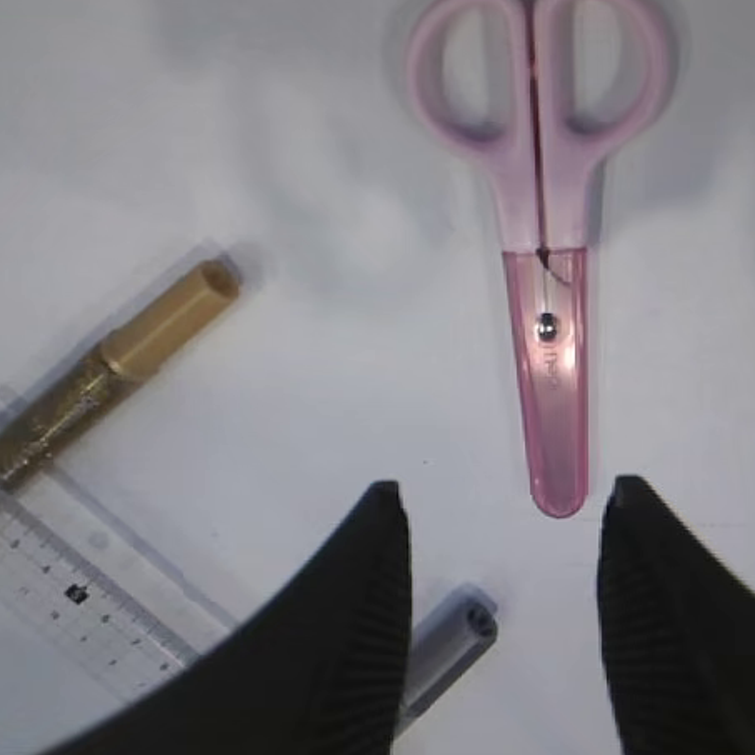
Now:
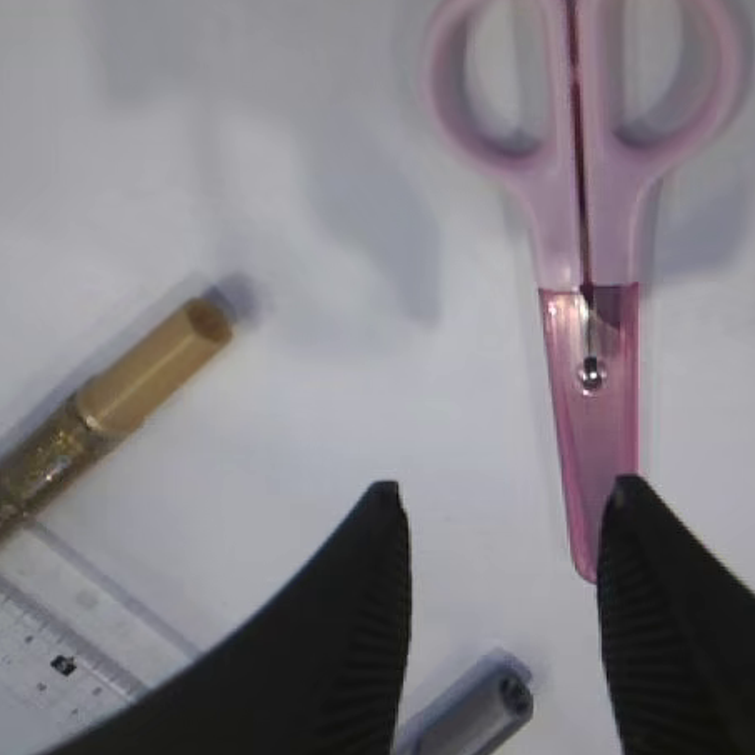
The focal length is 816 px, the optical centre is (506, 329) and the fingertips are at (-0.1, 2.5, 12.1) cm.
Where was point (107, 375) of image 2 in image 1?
[129, 325]
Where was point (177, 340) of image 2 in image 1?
[193, 294]
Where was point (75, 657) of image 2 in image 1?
[88, 585]
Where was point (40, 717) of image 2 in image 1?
[52, 645]
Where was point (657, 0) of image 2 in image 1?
[600, 12]
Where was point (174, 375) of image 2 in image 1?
[188, 325]
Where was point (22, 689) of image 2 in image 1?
[37, 617]
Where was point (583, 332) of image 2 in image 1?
[540, 289]
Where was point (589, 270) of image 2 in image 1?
[545, 236]
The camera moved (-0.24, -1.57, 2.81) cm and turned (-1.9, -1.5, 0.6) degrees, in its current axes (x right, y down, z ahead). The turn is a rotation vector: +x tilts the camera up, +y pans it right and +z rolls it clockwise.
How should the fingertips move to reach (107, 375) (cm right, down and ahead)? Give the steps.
In image 1: (129, 325)
Lens distortion: small
With the camera's turn undone = (129, 325) rotated by (1.9, 1.5, -0.6) degrees = (154, 302)
Parallax in y = 302 - 375 = -73 px
Pixels from centre = 302 - 329 = -27 px
Depth = (focal length * move down - pixels from centre * move ahead) / parallax = (816 * (-1.57) - (-27) * 2.81) / (-73) = (-1281.12 - (-75.87)) / (-73) = -1205.25 / (-73) = 16.5 cm
Right of the camera = (x - centre x) * depth / focal length = (107 - 506) * 16.5 / 816 = -8.1 cm
Down from the camera = (y - centre y) * depth / focal length = (375 - 329) * 16.5 / 816 = 0.9 cm
Offset = (right, down, depth) - fingertips = (-8.1, 0.9, 16.5) - (-0.1, 2.5, 12.1) = (-8.0, -1.6, 4.4) cm
Between the fingers? no
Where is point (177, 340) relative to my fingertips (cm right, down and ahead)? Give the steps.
In image 1: (193, 294)
Lens distortion: small
With the camera's turn undone = (193, 294) rotated by (1.9, 1.5, -0.6) degrees = (216, 270)
Parallax in y = 270 - 340 = -70 px
Pixels from centre = 270 - 329 = -59 px
Depth = (focal length * move down - pixels from centre * move ahead) / parallax = (816 * (-1.57) - (-59) * 2.81) / (-70) = (-1281.12 - (-165.79)) / (-70) = -1115.33 / (-70) = 15.9 cm
Right of the camera = (x - centre x) * depth / focal length = (177 - 506) * 15.9 / 816 = -6.4 cm
Down from the camera = (y - centre y) * depth / focal length = (340 - 329) * 15.9 / 816 = 0.2 cm
Offset = (right, down, depth) - fingertips = (-6.4, 0.2, 15.9) - (-0.1, 2.5, 12.1) = (-6.3, -2.3, 3.8) cm
Between the fingers? no
